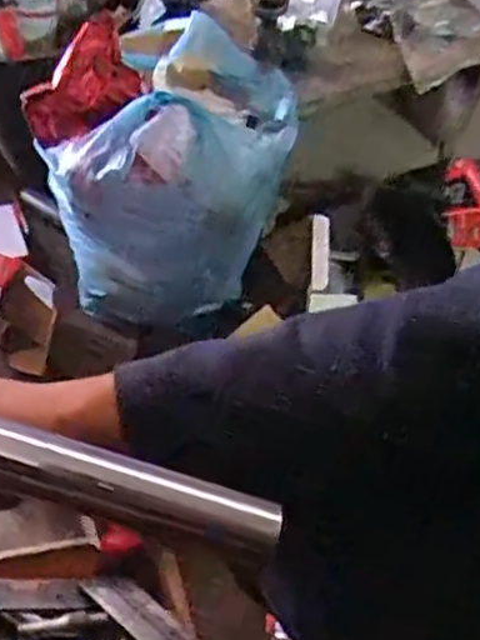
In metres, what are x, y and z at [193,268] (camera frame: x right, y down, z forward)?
(-0.049, -0.051, 0.773)

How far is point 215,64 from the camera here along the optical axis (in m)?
0.76

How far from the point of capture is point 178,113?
63.0 cm

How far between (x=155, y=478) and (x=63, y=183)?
1.521 ft

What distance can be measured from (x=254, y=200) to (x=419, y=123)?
349 mm

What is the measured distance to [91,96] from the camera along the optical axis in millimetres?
693

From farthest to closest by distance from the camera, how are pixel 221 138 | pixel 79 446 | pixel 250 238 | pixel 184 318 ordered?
pixel 184 318 > pixel 250 238 > pixel 221 138 > pixel 79 446

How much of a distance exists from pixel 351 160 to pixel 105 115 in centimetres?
42.2

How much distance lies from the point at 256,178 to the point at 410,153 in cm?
39.8

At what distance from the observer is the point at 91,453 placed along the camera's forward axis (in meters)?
0.28

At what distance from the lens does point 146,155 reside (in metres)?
0.65

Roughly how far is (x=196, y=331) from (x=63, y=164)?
0.27 meters

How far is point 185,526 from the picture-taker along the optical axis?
0.912 feet

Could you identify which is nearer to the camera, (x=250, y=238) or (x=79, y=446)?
(x=79, y=446)

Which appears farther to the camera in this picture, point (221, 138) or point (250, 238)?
point (250, 238)

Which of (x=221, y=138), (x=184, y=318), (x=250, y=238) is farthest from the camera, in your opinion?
(x=184, y=318)

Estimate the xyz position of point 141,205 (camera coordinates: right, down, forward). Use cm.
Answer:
(-8.9, -10.2, 69.0)

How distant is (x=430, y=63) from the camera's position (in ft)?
2.87

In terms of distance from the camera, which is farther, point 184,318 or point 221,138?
point 184,318

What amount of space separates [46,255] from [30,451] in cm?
76.8

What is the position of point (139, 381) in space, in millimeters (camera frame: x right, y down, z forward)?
(-52, 31, 388)

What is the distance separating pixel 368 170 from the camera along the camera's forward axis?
105.9cm

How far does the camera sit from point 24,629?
0.67m
